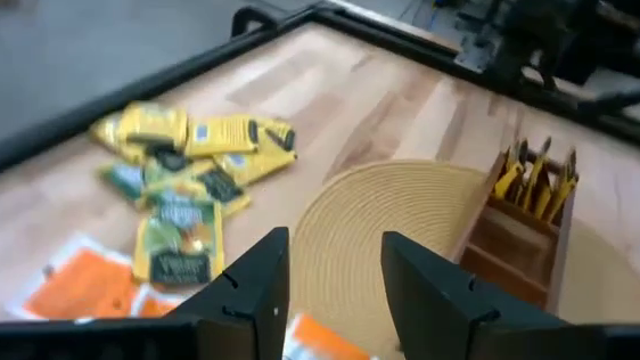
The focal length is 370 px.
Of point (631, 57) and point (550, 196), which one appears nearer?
point (550, 196)

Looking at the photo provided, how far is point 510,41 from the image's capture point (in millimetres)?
603

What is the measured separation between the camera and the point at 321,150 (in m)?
0.419

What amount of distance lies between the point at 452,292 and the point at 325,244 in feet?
0.834

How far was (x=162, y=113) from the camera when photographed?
0.397 meters

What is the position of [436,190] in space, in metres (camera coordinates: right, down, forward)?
(0.126, 0.012, 0.404)

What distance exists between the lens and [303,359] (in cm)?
23.6

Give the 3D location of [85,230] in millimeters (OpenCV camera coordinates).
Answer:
(-184, 40, 282)

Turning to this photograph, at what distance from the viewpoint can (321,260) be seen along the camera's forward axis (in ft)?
1.010

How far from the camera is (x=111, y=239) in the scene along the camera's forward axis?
0.919 feet

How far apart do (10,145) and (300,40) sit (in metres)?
0.449

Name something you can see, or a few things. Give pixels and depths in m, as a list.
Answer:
- orange tea sachet (321, 349): 0.245 m

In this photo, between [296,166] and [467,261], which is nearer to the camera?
[467,261]

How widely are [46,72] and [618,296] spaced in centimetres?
234.6

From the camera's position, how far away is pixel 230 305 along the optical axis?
0.205ft

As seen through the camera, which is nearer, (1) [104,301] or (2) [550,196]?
(1) [104,301]

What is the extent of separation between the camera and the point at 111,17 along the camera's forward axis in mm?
2392

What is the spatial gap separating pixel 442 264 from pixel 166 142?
1.099ft
